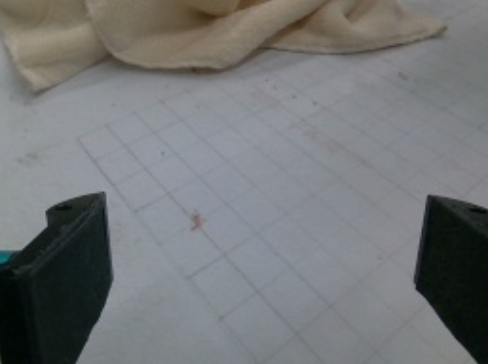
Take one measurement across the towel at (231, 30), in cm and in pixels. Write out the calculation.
True size ≈ 33.9 cm
Endpoints: (0, 30), (441, 30)
Apparent size = 441 − 0 = 441 px
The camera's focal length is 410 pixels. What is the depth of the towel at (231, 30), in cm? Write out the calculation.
Depth = focal length × true size ÷ apparent size = 410 × 33.9 ÷ 441 = 31.5 cm
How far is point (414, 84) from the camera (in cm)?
28.2
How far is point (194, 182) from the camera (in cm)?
22.0
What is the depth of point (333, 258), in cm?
18.9
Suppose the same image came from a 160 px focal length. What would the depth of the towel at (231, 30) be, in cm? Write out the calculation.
Depth = focal length × true size ÷ apparent size = 160 × 33.9 ÷ 441 = 12.3 cm
